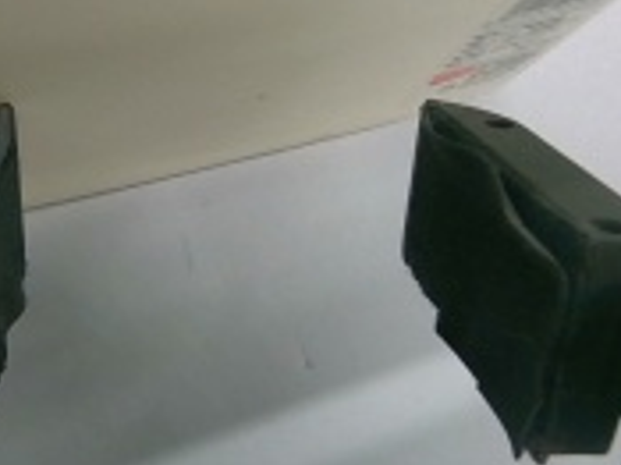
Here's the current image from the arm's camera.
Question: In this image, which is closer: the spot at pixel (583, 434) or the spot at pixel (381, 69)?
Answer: The spot at pixel (583, 434)

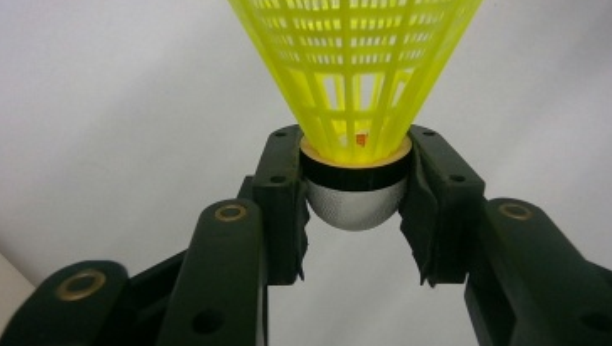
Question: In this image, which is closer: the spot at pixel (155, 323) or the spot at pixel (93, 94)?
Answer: The spot at pixel (155, 323)

